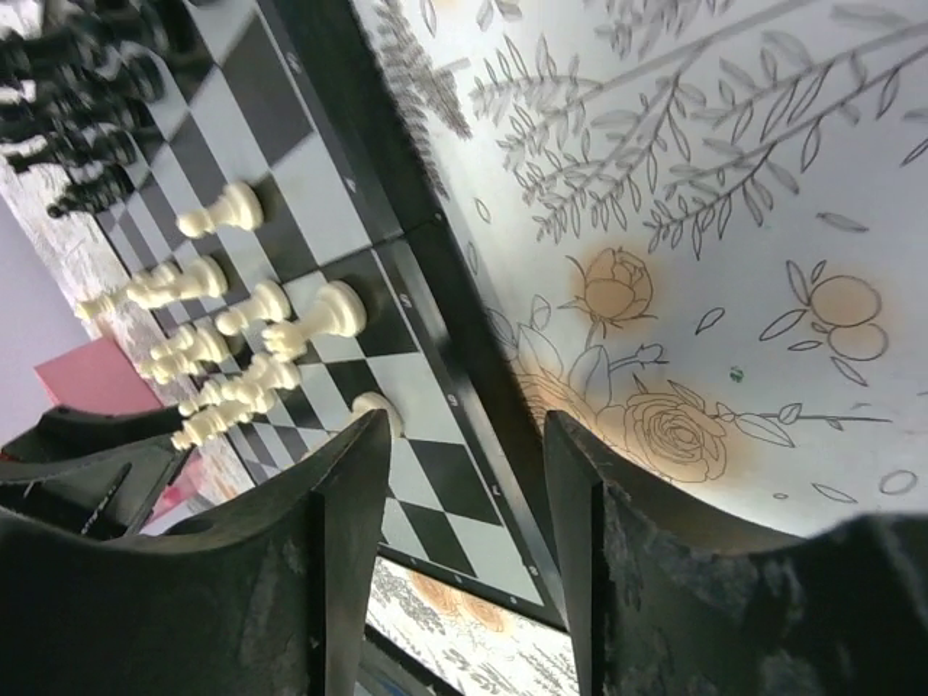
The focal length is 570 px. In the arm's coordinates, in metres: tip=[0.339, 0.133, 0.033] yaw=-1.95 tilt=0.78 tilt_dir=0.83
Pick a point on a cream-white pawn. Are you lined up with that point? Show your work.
Cream-white pawn: at (337, 312)
Going straight down, the gripper lands at: (501, 400)
Gap right in the picture ≈ -0.053 m
Gap up in the picture ≈ 0.013 m
Picture right, in the arm's axes = (cos(yaw), sin(yaw)) = (cos(-1.95), sin(-1.95)) = (-0.370, -0.929)
Picture up, in the arm's axes = (-sin(yaw), cos(yaw)) = (0.929, -0.370)
Move = gap right × picture right + gap up × picture up = -0.053 × (-0.370, -0.929) + 0.013 × (0.929, -0.370) = (0.032, 0.044) m
Target = tip + move = (0.339, 0.133) + (0.032, 0.044) = (0.371, 0.177) m
Distance to move = √(0.032² + 0.044²) = 0.054 m
Lined up (within 0.02 m)? 0.054 ≥ 0.02, so no
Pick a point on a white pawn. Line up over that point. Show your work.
White pawn: at (268, 305)
Going straight down, the gripper lands at: (501, 400)
Gap right in the picture ≈ -0.098 m
Gap up in the picture ≈ -0.002 m
Picture right, in the arm's axes = (cos(yaw), sin(yaw)) = (cos(-1.95), sin(-1.95)) = (-0.370, -0.929)
Picture up, in the arm's axes = (-sin(yaw), cos(yaw)) = (0.929, -0.370)
Move = gap right × picture right + gap up × picture up = -0.098 × (-0.370, -0.929) + (-0.002) × (0.929, -0.370) = (0.034, 0.092) m
Target = tip + move = (0.339, 0.133) + (0.034, 0.092) = (0.373, 0.225) m
Distance to move = √(0.034² + 0.092²) = 0.098 m
Lined up before moving (within 0.02 m)? 0.098 ≥ 0.02, so no
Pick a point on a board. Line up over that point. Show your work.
Board: at (234, 119)
Going straight down, the gripper lands at: (501, 400)
Gap right in the picture ≈ -0.098 m
Gap up in the picture ≈ 0.062 m
Picture right, in the arm's axes = (cos(yaw), sin(yaw)) = (cos(-1.95), sin(-1.95)) = (-0.370, -0.929)
Picture up, in the arm's axes = (-sin(yaw), cos(yaw)) = (0.929, -0.370)
Move = gap right × picture right + gap up × picture up = -0.098 × (-0.370, -0.929) + 0.062 × (0.929, -0.370) = (0.094, 0.068) m
Target = tip + move = (0.339, 0.133) + (0.094, 0.068) = (0.433, 0.201) m
Distance to move = √(0.094² + 0.068²) = 0.116 m
Lined up before moving (within 0.02 m)? 0.116 ≥ 0.02, so no
